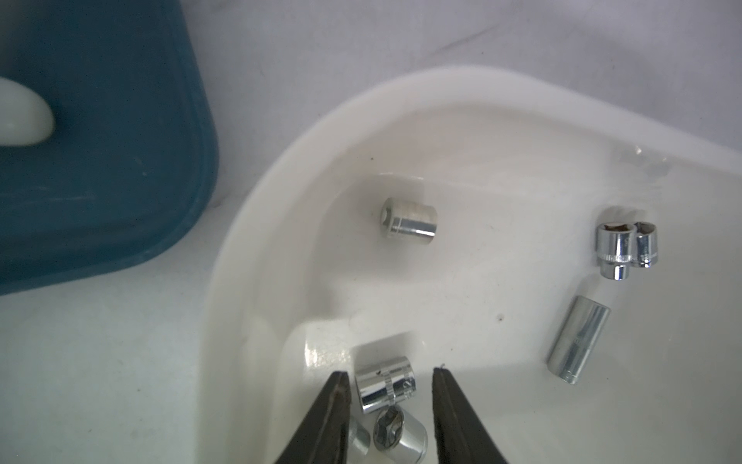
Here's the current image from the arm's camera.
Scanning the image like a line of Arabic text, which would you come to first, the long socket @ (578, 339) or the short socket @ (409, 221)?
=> The long socket
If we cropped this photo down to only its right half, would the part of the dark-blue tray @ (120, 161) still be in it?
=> No
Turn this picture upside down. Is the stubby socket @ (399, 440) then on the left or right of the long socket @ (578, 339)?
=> Right
